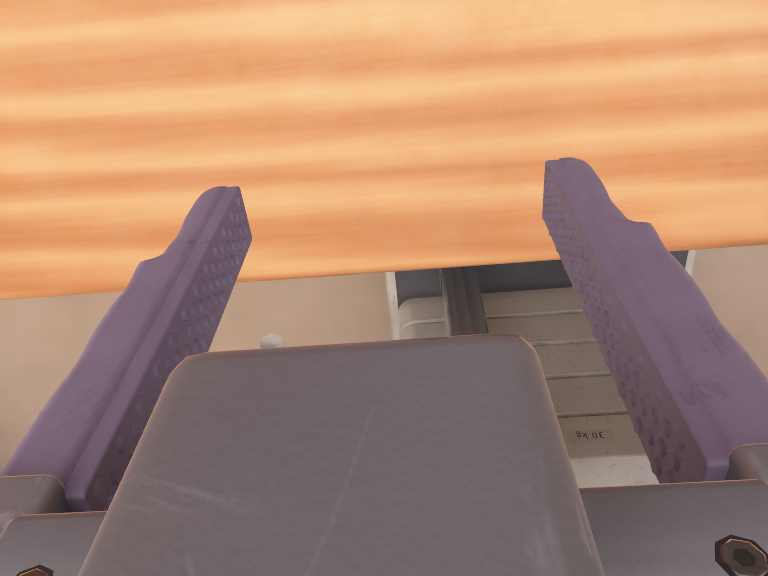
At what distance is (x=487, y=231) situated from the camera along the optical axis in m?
0.472

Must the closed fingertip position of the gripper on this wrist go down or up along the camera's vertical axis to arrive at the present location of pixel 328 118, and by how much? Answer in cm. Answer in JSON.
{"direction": "up", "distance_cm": 9.4}

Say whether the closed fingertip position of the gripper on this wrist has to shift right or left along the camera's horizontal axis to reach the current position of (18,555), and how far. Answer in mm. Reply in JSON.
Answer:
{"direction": "left", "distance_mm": 40}

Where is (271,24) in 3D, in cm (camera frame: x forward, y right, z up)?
(39.1, -7.2, 16.9)

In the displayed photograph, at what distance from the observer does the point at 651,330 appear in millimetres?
99

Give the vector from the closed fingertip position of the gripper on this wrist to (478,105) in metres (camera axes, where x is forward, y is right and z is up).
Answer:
(0.251, 0.062, 0.101)

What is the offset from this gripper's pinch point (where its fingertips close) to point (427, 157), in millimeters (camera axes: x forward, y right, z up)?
(272, 29, 70)

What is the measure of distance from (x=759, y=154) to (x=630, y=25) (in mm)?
140

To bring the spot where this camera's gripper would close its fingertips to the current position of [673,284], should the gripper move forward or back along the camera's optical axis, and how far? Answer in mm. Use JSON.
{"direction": "back", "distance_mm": 60}

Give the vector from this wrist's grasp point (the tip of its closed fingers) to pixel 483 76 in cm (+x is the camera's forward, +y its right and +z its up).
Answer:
(24.0, 6.4, 11.7)

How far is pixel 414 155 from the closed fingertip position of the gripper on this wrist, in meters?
0.282

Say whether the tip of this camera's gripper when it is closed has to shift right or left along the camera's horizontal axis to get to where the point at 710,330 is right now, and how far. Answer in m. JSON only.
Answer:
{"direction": "right", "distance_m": 0.049}

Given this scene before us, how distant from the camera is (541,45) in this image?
396 millimetres

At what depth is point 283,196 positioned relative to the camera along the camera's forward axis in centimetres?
45.8

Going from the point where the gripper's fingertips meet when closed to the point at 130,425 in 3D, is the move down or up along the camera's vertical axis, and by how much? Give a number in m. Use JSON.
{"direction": "down", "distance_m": 0.045}

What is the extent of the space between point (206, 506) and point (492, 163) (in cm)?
42.5

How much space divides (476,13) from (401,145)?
0.323 feet

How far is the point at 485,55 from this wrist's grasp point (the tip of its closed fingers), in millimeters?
274

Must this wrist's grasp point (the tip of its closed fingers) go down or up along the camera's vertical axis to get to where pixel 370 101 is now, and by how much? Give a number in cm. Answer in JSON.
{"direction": "up", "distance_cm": 10.4}

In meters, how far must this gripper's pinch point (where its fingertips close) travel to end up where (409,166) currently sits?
0.284
